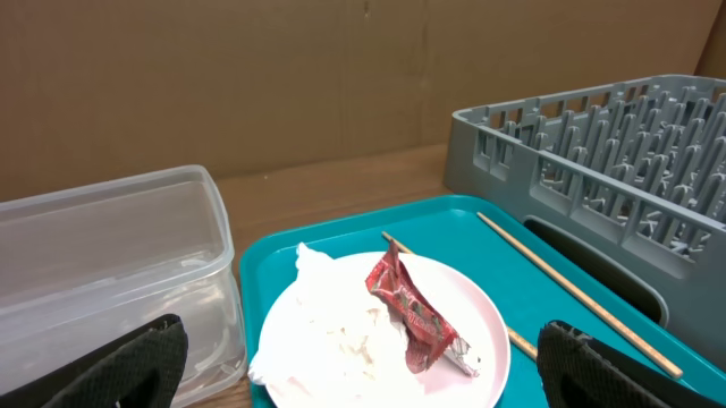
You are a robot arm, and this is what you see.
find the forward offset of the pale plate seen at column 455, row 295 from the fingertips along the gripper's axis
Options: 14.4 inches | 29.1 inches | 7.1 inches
7.1 inches
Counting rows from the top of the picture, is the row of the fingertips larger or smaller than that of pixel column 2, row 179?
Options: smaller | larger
larger
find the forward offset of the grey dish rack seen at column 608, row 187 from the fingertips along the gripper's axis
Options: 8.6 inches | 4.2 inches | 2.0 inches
8.6 inches
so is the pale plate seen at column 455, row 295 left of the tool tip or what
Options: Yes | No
No
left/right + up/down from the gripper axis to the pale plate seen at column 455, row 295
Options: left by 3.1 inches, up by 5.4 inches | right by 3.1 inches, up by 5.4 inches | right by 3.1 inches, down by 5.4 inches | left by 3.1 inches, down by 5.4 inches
right by 3.1 inches, down by 5.4 inches
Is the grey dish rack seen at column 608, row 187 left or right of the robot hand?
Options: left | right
right
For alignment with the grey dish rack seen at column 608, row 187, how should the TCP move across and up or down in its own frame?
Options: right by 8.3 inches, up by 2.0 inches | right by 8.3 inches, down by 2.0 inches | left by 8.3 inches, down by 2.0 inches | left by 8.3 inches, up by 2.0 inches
right by 8.3 inches, down by 2.0 inches
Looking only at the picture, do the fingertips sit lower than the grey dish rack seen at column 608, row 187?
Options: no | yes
yes
